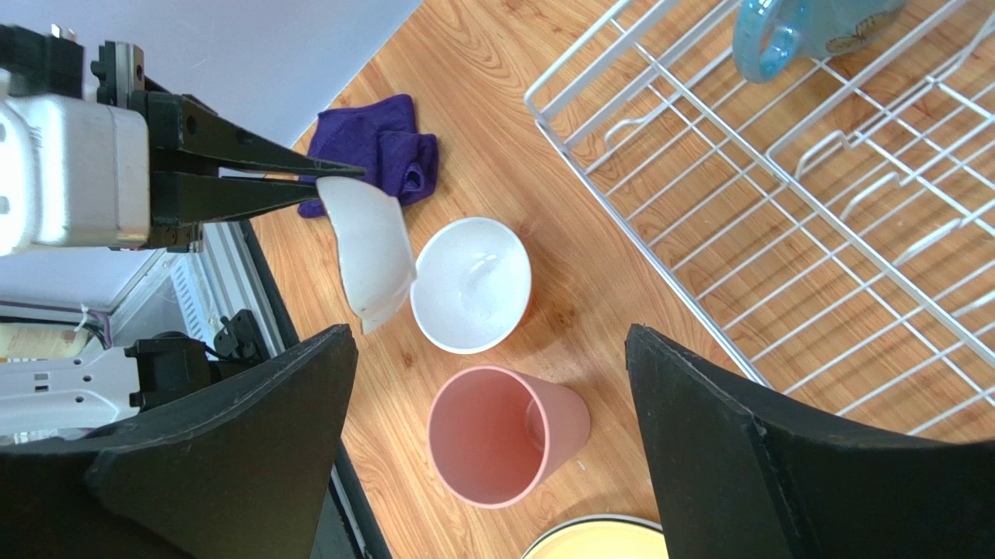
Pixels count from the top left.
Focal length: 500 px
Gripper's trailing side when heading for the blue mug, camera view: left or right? Left
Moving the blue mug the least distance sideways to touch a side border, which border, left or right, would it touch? Right
